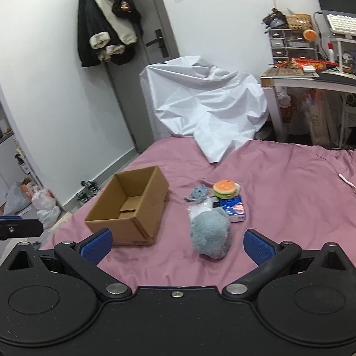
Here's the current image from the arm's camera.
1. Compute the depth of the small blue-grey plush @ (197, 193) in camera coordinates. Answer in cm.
In this image, the depth of the small blue-grey plush @ (197, 193) is roughly 54.1 cm.
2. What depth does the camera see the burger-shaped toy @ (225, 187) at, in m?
The z-distance from the camera to the burger-shaped toy @ (225, 187) is 0.472 m.
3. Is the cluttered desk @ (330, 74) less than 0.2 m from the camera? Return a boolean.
False
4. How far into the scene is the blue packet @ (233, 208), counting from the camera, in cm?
The blue packet @ (233, 208) lies at roughly 44.4 cm from the camera.
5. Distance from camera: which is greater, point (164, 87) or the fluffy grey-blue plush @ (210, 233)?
Of the pair point (164, 87) and the fluffy grey-blue plush @ (210, 233), the one farther out is point (164, 87).
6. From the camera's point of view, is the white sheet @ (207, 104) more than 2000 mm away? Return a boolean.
False
